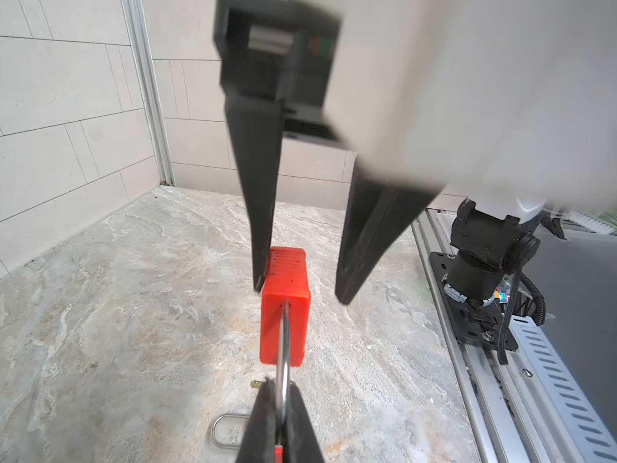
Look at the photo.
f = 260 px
<question>Estimate the camera's range to the spot at pixel column 426, row 342. [cm]</question>
<answer>37.5</answer>
<question>If I'm looking through this camera, how far away is the spot at pixel column 260, row 436, in cm?</question>
<answer>6.1</answer>
<question>What's the camera depth reading for the spot at pixel column 390, row 448, in cm?</question>
<answer>26.0</answer>
